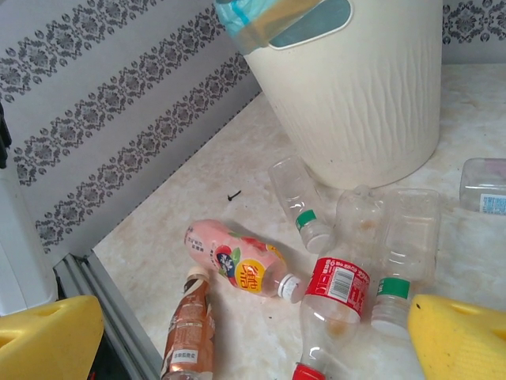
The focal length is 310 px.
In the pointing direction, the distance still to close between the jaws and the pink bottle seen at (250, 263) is 23.9 cm.
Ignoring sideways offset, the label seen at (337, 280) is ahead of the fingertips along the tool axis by 18.1 cm.
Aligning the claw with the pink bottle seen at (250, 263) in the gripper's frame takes 0.3 cm to the left and 17.1 cm down.
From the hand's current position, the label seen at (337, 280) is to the right.
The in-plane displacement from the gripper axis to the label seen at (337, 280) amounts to 8.8 cm to the right and 14.9 cm down.
